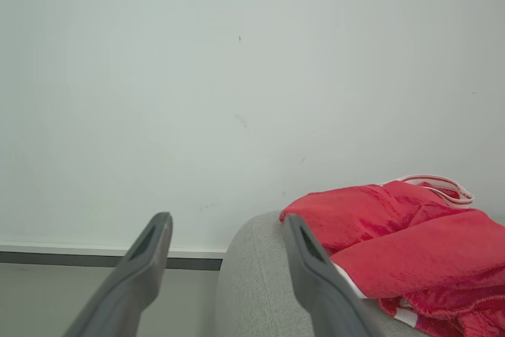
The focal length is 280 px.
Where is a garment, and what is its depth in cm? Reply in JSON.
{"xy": [487, 288], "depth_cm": 21.7}
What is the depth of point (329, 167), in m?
0.698
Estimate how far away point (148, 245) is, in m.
0.091
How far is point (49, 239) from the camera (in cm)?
75.0
